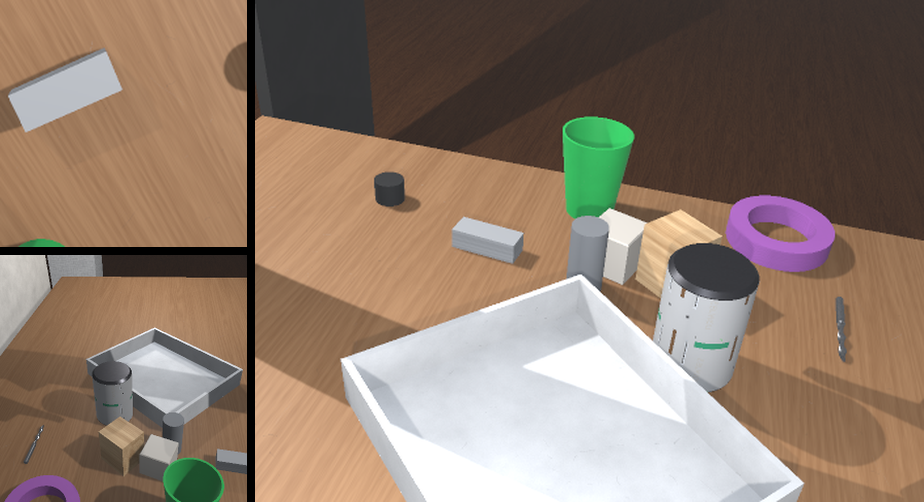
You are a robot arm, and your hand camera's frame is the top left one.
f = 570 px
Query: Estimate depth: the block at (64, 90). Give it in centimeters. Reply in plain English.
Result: The depth of the block at (64, 90) is 36.1 cm.
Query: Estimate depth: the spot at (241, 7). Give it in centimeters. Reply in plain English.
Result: The depth of the spot at (241, 7) is 38.1 cm.
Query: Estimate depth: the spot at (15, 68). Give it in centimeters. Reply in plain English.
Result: The depth of the spot at (15, 68) is 37.7 cm.
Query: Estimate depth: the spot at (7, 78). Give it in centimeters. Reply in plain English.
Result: The depth of the spot at (7, 78) is 37.8 cm.
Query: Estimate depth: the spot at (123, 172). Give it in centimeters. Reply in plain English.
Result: The depth of the spot at (123, 172) is 40.1 cm.
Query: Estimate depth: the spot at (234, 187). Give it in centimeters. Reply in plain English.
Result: The depth of the spot at (234, 187) is 41.0 cm.
